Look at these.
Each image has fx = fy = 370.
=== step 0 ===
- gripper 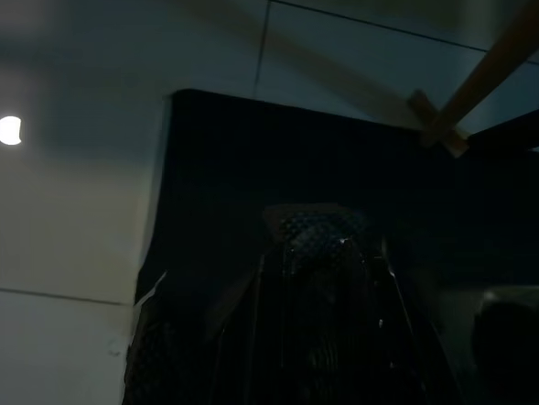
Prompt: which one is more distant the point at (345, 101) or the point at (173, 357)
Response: The point at (345, 101)

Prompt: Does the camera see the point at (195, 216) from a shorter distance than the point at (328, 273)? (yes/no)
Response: No

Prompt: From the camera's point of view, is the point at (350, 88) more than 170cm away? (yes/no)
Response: No

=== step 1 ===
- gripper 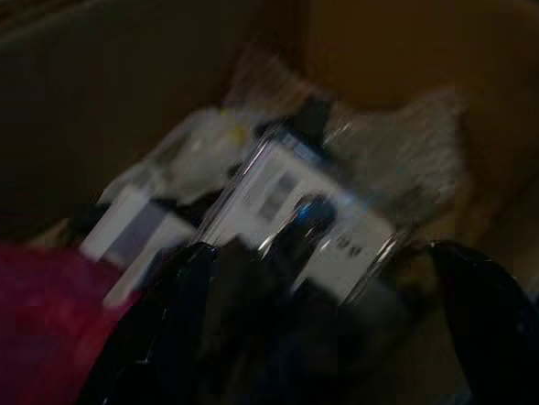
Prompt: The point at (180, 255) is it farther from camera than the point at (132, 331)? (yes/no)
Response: Yes

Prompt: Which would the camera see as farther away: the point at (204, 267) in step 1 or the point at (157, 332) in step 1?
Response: The point at (204, 267) in step 1

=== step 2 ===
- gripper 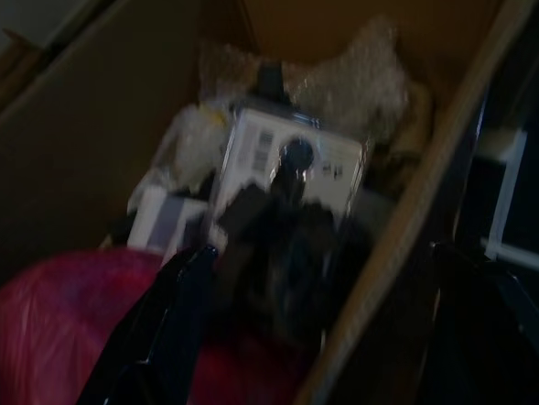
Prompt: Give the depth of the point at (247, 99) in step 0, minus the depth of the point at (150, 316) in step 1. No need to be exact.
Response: 62cm

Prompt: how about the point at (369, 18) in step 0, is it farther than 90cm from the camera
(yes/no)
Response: No

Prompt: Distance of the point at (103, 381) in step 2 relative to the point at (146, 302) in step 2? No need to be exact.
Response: 2cm

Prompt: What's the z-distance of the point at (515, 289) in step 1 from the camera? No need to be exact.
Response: 8cm

